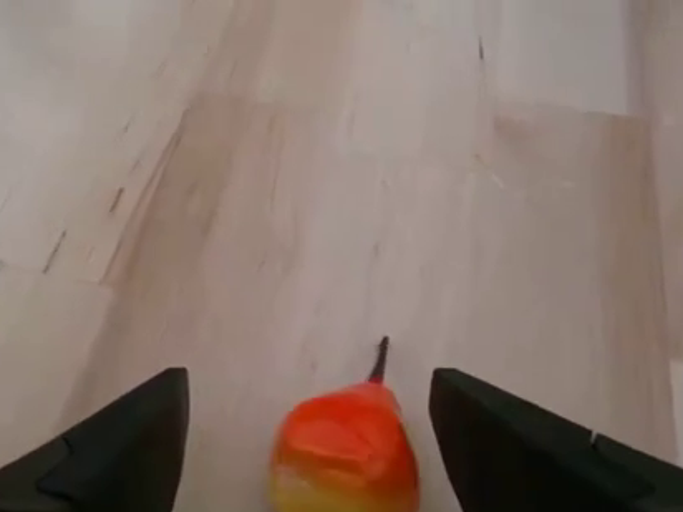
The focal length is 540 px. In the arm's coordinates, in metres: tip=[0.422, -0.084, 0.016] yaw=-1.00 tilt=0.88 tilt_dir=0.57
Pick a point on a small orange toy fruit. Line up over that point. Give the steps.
Small orange toy fruit: at (343, 458)
Where the gripper would land: (314, 396)
Gap right in the picture ≈ 0.004 m
Gap up in the picture ≈ -0.014 m
Picture right, in the arm's axes = (cos(yaw), sin(yaw)) = (cos(-1.00), sin(-1.00)) = (0.540, -0.841)
Picture up, in the arm's axes = (-sin(yaw), cos(yaw)) = (0.841, 0.540)
Move = gap right * picture right + gap up * picture up = 0.004 * (0.540, -0.841) + (-0.014) * (0.841, 0.540) = (-0.010, -0.011) m
Target = tip + move = (0.422, -0.084) + (-0.010, -0.011) = (0.412, -0.095) m
Distance to move = sqrt((-0.010)^2 + (-0.011)^2) = 0.015 m
Lined up to begin with (within 0.02 m)? 0.015 < 0.02, so yes
